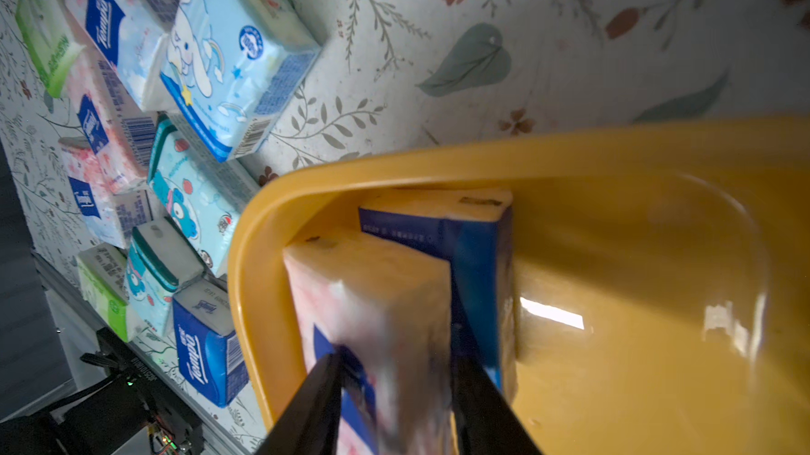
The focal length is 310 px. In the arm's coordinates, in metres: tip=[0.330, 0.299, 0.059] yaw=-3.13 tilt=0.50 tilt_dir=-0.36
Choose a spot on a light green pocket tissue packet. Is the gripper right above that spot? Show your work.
Light green pocket tissue packet: at (55, 43)
Going straight down, the gripper lands at: (401, 370)
Error right in the picture ≈ -0.258 m
Error up in the picture ≈ 0.106 m
Picture right, in the arm's axes = (cos(yaw), sin(yaw)) = (cos(-3.13), sin(-3.13)) = (-1.000, -0.012)
Picture up, in the arm's axes = (-sin(yaw), cos(yaw)) = (0.012, -1.000)
Move = error right × picture right + error up × picture up = -0.258 × (-1.000, -0.012) + 0.106 × (0.012, -1.000) = (0.259, -0.103) m
Target = tip + move = (0.330, 0.299) + (0.259, -0.103) = (0.589, 0.196) m
Distance to move = √(0.259² + (-0.103)²) = 0.279 m
Lined up (within 0.02 m)? 0.279 ≥ 0.02, so no
